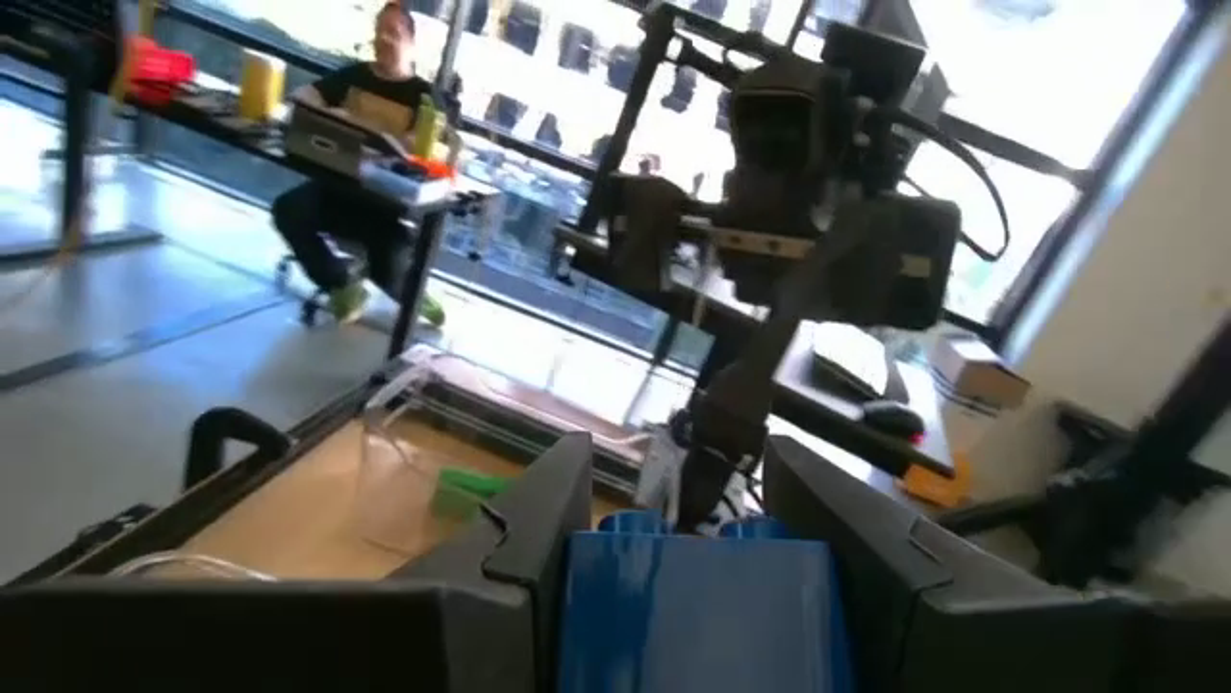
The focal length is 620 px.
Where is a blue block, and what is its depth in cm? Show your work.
Position in the image: (699, 615)
Opposite edges: (564, 612), (839, 612)
Span in pixels = 839 - 564 = 275 px
Actual span ≈ 3.1 cm
Distance from the camera = focal length × actual span / span in pixels = 620 × 3.1 / 275 = 7.0 cm
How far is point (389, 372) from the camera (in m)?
0.694
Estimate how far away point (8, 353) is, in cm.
180.4
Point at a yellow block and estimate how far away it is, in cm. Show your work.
Position in the image: (262, 77)
Opposite edges: (259, 120), (264, 55)
Span in pixels = √((264 - 259)² + (120 - 55)²) = 65 px
Actual span ≈ 20.6 cm
Distance from the camera = focal length × actual span / span in pixels = 620 × 20.6 / 65 = 196.5 cm
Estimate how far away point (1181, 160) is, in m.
2.660
